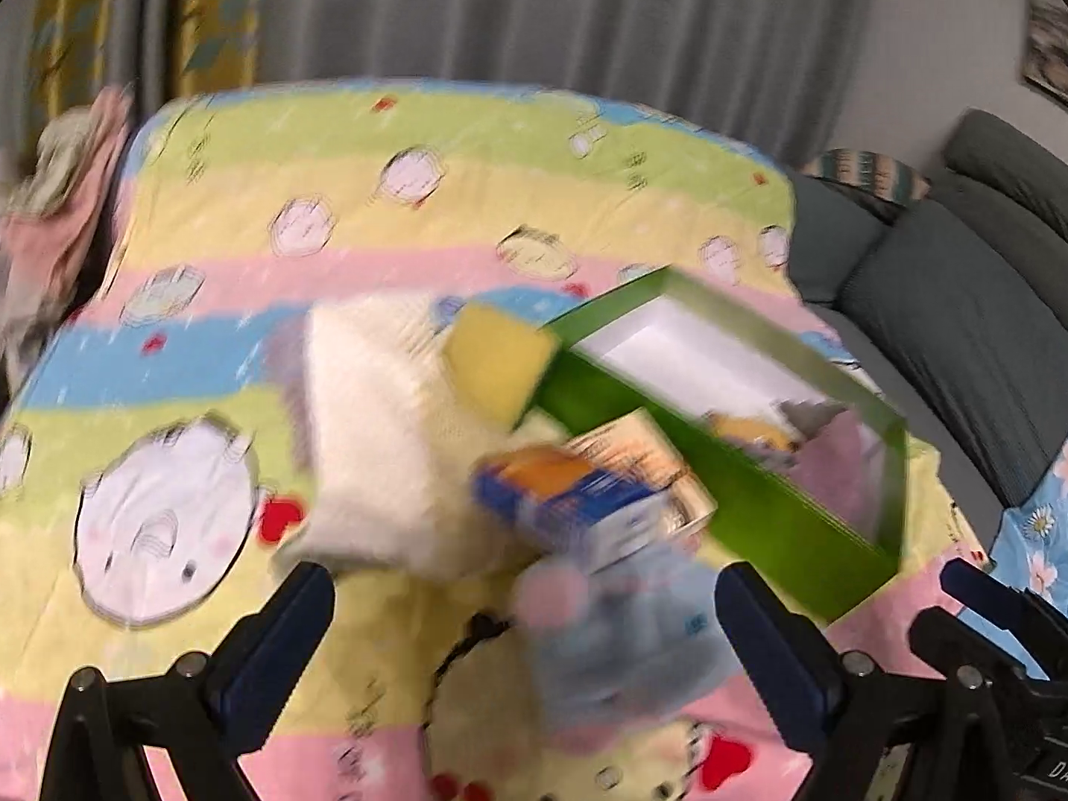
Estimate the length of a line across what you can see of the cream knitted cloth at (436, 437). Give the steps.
Real size ≈ 9.8 cm
Edges: (307, 428), (507, 443)
Size in the image = √((507 − 307)² + (443 − 428)²) = 201 px
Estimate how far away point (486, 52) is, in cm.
68.1
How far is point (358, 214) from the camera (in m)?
0.45
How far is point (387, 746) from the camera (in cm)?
16.1
